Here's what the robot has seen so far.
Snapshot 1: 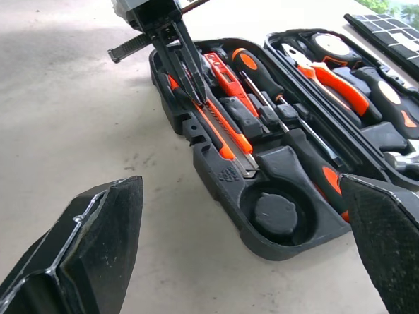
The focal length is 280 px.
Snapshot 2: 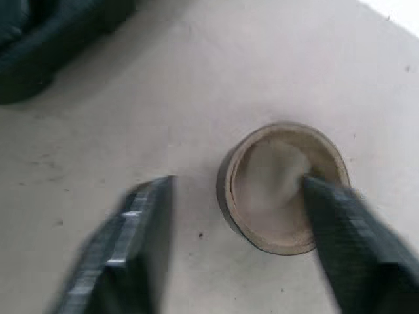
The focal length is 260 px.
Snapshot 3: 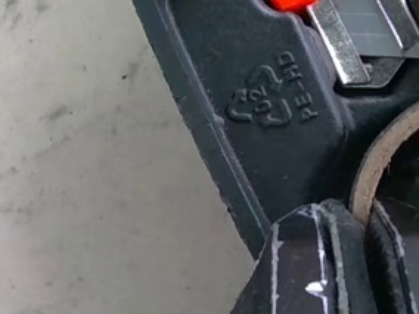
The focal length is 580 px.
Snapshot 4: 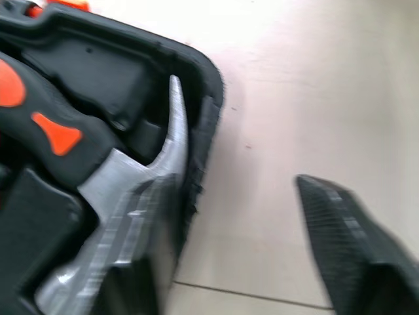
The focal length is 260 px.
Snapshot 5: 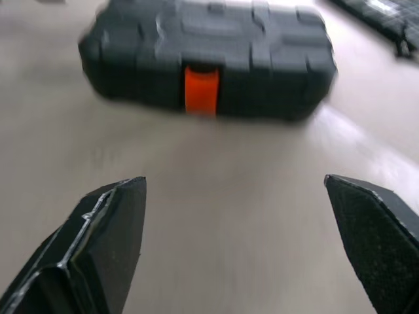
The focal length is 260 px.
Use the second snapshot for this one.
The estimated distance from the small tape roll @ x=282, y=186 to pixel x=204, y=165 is 36 mm.
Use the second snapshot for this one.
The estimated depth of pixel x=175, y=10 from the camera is 117 mm.
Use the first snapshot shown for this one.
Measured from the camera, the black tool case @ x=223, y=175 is 214 mm away.
